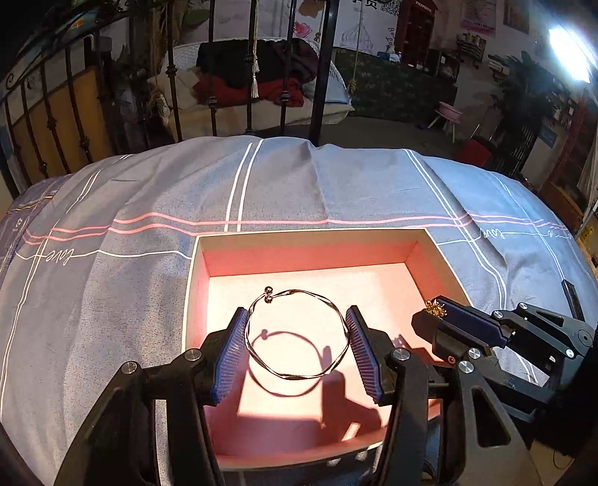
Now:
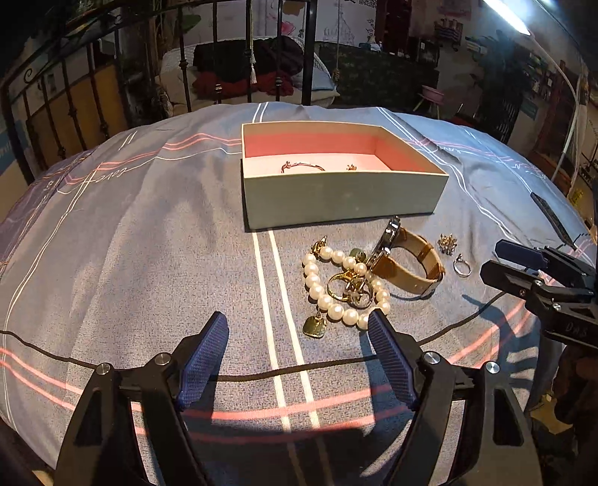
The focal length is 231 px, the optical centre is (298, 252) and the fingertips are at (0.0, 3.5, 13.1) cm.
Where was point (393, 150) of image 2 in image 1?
[431, 269]
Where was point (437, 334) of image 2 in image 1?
out of view
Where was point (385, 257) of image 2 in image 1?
out of view
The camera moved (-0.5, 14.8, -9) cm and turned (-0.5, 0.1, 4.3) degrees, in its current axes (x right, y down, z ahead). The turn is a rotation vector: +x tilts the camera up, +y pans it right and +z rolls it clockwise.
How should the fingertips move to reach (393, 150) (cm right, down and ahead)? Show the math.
In image 1: (431, 269)
Lens distortion: too large to triangulate
Estimated depth: about 26.6 cm
Right of the camera: about 12.6 cm
Down from the camera: about -13.5 cm
From the fingertips = (right, down, depth) - fingertips = (12.6, -13.5, 26.6) - (0.0, 3.5, 13.1) = (12.6, -17.0, 13.5) cm
Would the fingertips close on that exact spot? no
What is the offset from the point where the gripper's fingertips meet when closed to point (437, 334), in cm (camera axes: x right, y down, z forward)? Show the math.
In image 1: out of view, so can't triangulate
Estimated depth: about 12.4 cm
Right of the camera: about 9.2 cm
Down from the camera: about 5.4 cm
From the fingertips = (right, down, depth) - fingertips = (9.2, 5.4, 12.4) - (0.0, 3.5, 13.1) = (9.2, 1.9, -0.7) cm
Would the fingertips close on that exact spot? no
